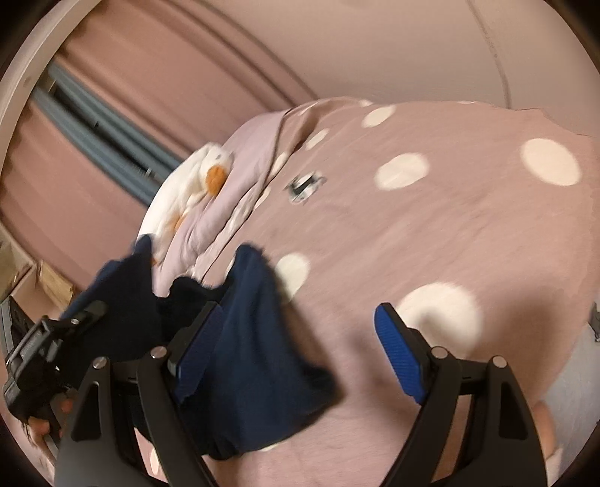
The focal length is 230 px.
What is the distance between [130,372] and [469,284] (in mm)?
203

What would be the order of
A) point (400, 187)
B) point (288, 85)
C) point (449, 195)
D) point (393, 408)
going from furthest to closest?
1. point (288, 85)
2. point (400, 187)
3. point (449, 195)
4. point (393, 408)

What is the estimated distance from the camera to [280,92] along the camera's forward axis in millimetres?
1226

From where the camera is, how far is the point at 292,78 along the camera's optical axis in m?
1.176

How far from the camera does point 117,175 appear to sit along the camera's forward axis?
1058 mm

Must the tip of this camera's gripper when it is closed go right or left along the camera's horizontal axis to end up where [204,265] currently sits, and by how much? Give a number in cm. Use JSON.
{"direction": "left", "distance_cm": 25.7}

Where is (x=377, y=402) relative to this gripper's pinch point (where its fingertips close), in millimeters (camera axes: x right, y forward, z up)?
(55, 5, -79)

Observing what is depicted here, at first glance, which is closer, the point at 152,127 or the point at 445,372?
the point at 445,372

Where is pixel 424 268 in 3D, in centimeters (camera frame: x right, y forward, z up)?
(10.2, 17.1, -2.0)

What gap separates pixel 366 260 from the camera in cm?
22.2

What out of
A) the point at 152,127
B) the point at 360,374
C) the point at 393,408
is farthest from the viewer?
the point at 152,127

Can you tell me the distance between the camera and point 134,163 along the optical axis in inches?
43.83

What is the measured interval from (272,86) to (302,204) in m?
1.246

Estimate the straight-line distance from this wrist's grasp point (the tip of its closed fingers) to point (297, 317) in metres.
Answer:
0.121

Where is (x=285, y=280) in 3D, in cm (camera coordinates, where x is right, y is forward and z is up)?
(-2.1, 29.3, -4.5)

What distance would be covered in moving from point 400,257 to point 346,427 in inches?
6.06

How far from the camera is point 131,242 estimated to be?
1.289m

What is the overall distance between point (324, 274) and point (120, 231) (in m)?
1.611

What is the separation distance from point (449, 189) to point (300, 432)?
0.874ft

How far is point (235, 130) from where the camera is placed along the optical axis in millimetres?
1244

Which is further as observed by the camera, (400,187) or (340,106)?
(340,106)

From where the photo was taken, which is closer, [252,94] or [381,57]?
[381,57]

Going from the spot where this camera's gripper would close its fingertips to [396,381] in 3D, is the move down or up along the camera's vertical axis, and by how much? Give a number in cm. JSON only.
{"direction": "down", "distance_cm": 6.2}

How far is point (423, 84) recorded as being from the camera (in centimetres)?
58.6

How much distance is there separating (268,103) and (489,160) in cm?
140.0

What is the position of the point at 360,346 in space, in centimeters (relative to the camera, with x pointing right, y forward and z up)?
(4.9, 17.4, -8.4)

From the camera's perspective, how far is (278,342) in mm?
193
